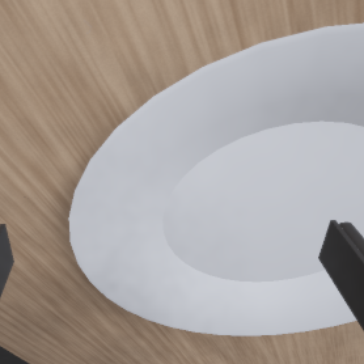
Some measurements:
Tell me how far the end effector's fingertips are from the plate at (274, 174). Tell me briefly. About 3.9 in from the plate.
